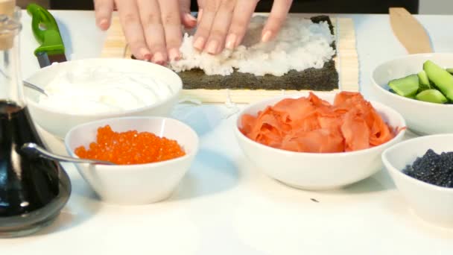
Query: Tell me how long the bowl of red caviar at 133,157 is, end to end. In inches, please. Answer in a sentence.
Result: It comes to about 4.0 inches.
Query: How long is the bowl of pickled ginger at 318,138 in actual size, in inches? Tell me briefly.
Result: About 5.3 inches.
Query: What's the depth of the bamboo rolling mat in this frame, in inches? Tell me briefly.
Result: 43.4 inches from the camera.
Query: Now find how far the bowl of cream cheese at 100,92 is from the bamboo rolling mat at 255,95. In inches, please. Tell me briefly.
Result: About 7.4 inches, straight-line.
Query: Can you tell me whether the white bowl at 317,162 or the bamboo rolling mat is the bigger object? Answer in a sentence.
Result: The bamboo rolling mat is bigger in reality.
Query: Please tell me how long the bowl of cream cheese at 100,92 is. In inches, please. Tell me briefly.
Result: Around 5.5 inches long.
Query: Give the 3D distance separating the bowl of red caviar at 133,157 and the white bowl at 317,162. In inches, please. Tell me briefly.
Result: Roughly 5.7 inches in a straight line.
